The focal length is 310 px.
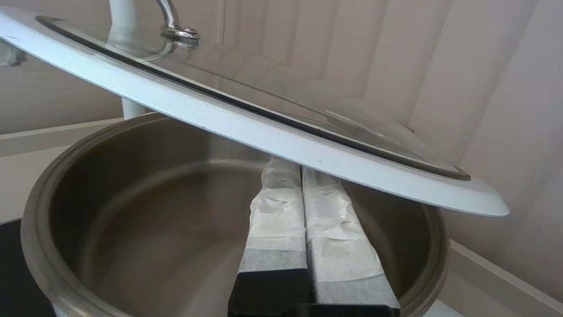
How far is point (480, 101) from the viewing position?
0.326 metres

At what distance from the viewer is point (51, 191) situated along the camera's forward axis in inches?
8.18

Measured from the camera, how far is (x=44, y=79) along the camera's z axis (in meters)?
0.470

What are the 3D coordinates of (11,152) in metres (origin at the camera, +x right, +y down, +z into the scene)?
(-0.384, -0.008, 0.425)

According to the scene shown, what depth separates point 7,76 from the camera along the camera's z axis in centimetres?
44.1

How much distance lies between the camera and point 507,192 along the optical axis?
0.327 m

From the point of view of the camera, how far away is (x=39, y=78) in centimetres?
46.5

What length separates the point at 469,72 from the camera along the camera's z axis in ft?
1.078

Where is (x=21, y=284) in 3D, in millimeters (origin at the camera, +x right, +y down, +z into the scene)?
(-222, 108, 254)

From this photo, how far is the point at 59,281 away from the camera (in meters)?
0.145

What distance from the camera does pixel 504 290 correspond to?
0.312m
